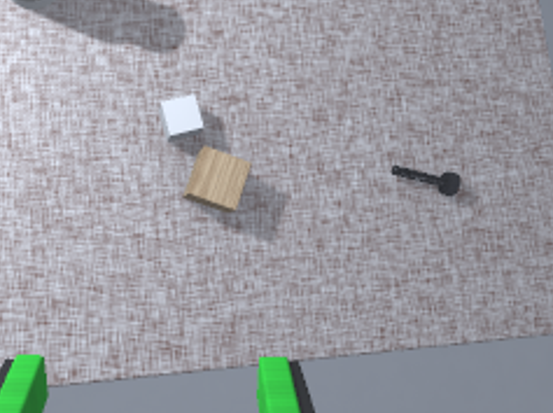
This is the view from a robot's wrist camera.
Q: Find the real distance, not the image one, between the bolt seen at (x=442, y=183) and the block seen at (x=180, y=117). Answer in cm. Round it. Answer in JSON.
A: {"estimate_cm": 21}
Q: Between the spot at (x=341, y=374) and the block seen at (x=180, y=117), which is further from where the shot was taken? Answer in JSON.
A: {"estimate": "spot at (x=341, y=374)"}
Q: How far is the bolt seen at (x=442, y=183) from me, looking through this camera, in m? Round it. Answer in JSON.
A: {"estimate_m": 0.44}
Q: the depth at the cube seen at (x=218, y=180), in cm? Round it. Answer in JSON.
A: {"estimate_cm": 37}
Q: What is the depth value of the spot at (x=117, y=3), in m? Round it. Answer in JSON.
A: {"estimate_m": 0.39}
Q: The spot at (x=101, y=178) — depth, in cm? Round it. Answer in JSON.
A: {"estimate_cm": 38}
